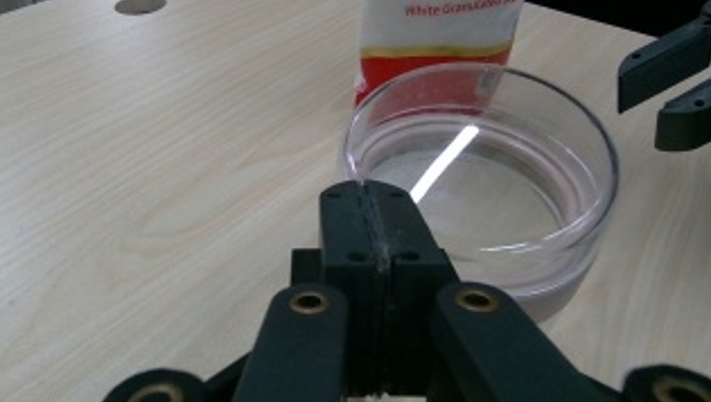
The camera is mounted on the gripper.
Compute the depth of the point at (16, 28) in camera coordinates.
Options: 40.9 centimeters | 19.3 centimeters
40.9 centimeters
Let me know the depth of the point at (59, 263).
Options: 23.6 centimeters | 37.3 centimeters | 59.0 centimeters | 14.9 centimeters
23.6 centimeters
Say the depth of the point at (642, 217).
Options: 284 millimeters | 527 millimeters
284 millimeters
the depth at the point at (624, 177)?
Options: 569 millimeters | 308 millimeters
308 millimeters
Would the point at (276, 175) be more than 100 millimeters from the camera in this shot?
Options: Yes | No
Yes
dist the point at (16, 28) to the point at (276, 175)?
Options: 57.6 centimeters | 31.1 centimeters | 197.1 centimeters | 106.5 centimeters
31.1 centimeters
